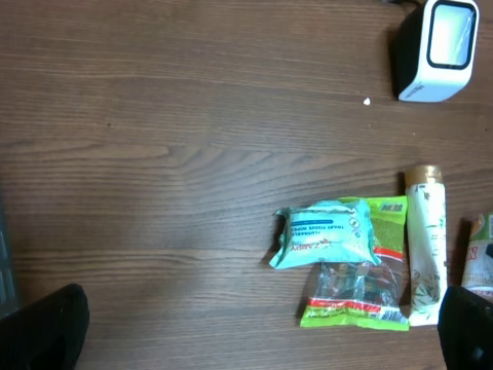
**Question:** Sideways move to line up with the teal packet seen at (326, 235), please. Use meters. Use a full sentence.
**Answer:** Compared with the fingertips, the teal packet seen at (326, 235) sits off to the side by 0.078 meters right.

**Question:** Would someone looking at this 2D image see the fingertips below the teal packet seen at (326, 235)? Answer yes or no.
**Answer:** Yes.

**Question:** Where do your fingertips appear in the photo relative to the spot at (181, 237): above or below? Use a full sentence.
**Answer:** The fingertips appear below the spot at (181, 237) in the photo.

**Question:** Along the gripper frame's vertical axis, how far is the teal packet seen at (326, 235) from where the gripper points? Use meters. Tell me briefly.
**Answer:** Go 0.147 meters down.

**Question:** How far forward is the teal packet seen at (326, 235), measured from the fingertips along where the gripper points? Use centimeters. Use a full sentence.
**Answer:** The teal packet seen at (326, 235) lies ahead of the gripper tips, along the gripper axis, by 24.7 centimeters.

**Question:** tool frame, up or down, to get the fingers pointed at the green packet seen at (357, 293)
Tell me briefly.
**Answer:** You'd move down.

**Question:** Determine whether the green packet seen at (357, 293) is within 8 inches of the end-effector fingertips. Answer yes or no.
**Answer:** No.

